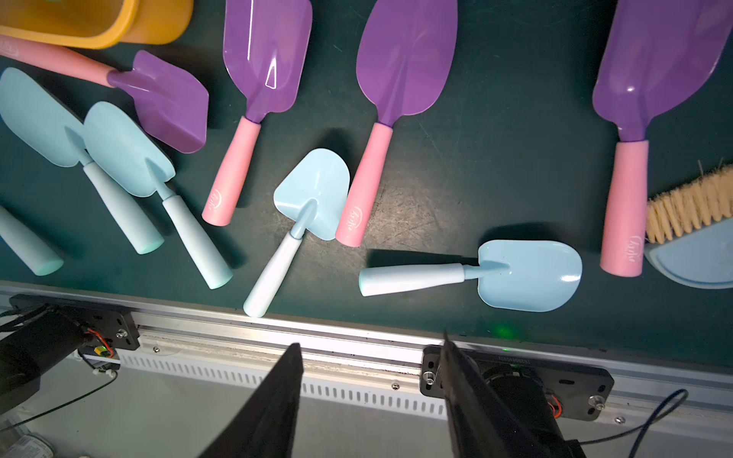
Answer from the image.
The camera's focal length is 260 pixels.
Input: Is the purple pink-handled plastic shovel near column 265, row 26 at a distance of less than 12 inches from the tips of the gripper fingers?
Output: yes
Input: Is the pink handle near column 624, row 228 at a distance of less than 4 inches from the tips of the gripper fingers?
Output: no
